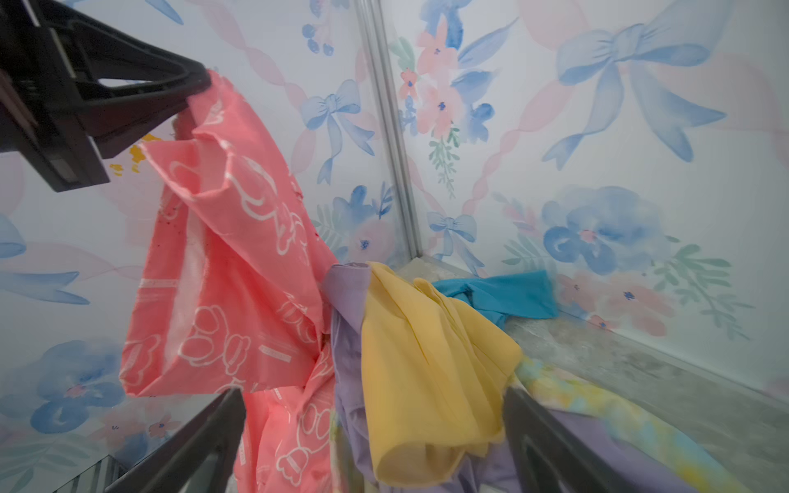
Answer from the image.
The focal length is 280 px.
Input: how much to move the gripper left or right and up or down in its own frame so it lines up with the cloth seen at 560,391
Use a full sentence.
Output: In the gripper's frame, pointing the fingers straight at the cloth seen at 560,391 calls for a shift of 22.4 centimeters right and 20.3 centimeters down.
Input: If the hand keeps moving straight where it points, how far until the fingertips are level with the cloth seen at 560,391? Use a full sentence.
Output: Ignoring sideways offset, the cloth seen at 560,391 is ahead of the fingertips along the approach axis by 15.6 centimeters.
